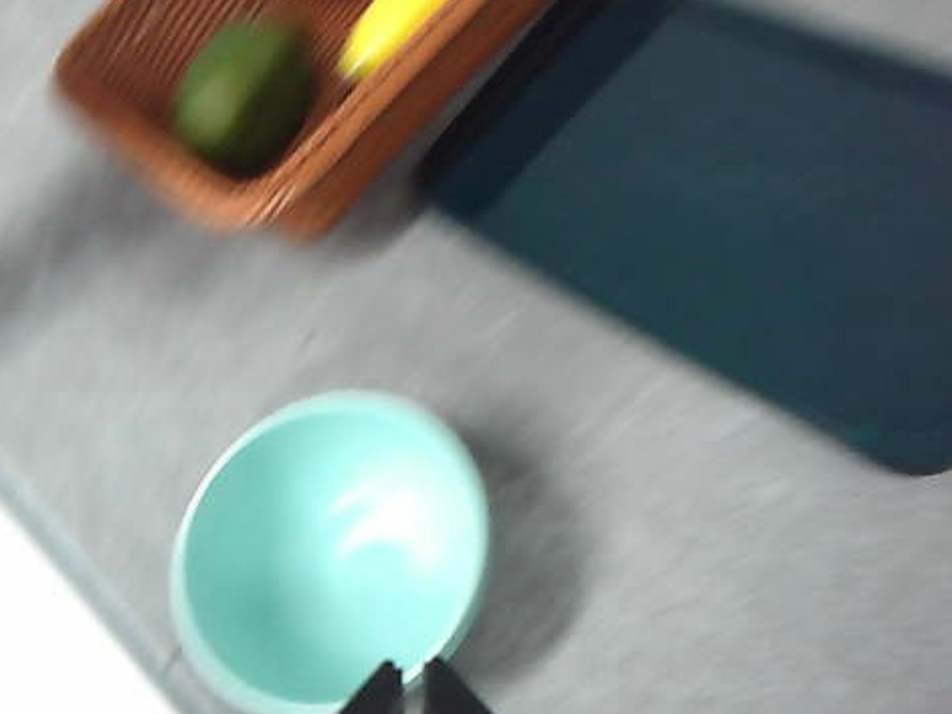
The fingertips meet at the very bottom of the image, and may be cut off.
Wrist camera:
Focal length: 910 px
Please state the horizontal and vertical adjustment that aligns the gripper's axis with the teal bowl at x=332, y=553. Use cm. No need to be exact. Left 3 cm, down 10 cm.
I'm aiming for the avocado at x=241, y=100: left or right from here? Left.
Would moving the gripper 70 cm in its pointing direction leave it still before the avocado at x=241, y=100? No.
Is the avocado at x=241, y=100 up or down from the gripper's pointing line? Up.
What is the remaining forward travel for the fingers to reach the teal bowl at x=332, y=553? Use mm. 239 mm.
